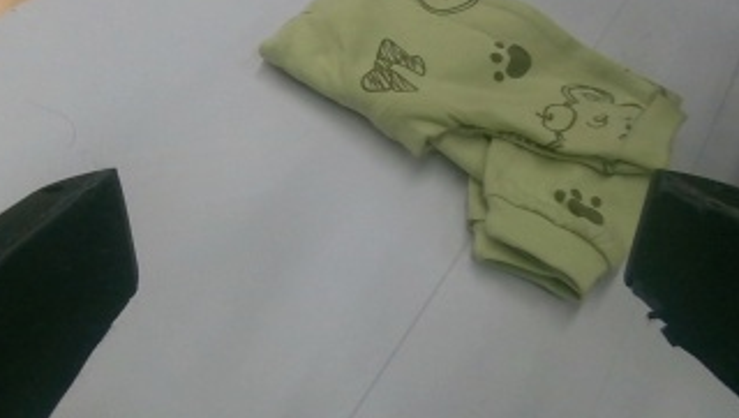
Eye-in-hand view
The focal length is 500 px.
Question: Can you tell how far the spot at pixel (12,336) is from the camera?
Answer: 2.3 inches

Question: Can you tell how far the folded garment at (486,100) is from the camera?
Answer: 11.3 inches

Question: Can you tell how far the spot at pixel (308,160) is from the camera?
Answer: 10.9 inches

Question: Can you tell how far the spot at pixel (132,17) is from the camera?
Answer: 12.1 inches

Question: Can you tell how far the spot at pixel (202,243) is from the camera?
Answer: 9.6 inches

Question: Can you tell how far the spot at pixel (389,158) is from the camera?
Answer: 11.3 inches

